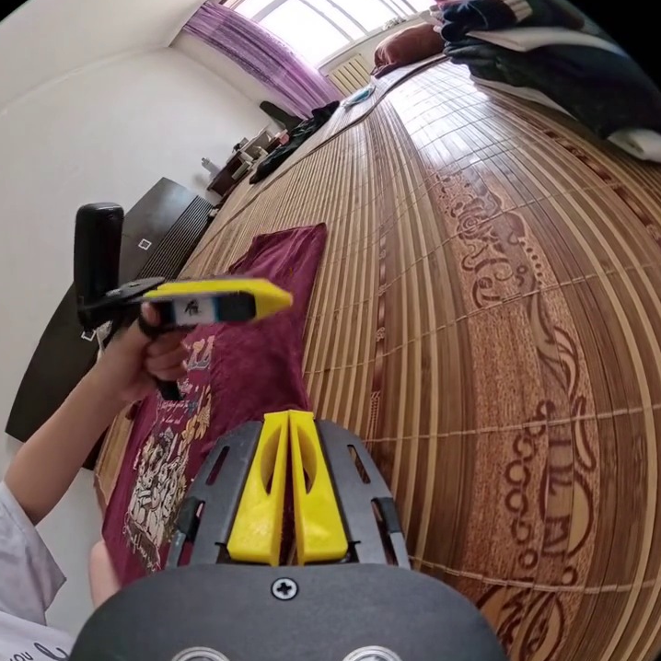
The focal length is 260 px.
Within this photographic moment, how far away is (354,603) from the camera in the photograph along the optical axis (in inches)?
1.18

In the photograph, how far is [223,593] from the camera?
0.03 meters

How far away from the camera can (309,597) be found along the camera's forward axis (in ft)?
0.10

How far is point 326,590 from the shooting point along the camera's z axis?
0.03m

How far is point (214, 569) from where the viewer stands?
0.03m

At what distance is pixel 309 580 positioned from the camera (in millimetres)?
34
